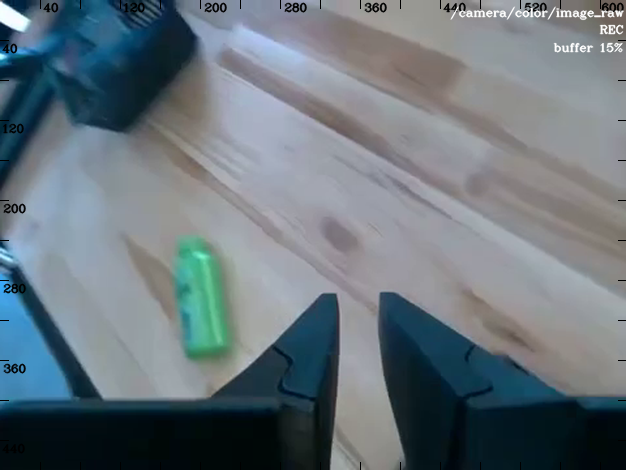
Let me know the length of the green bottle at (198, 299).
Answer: Best guess, 100 mm.
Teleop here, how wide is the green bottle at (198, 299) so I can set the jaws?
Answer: About 36 mm across.
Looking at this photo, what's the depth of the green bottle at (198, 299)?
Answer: Somewhere near 326 mm.
